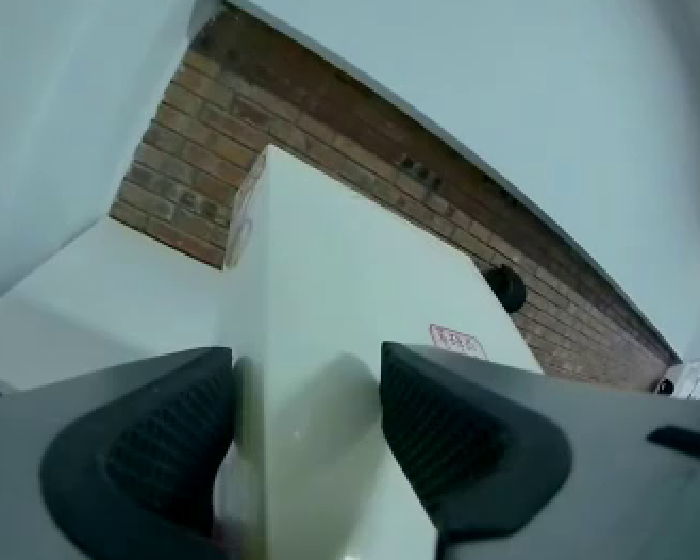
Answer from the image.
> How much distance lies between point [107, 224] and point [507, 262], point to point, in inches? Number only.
59.6
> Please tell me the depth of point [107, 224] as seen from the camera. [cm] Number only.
74.9
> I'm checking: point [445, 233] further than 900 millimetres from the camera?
yes
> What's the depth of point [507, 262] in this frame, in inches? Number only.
54.4
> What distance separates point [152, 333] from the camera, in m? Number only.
0.573
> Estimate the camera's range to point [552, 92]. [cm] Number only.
92.4
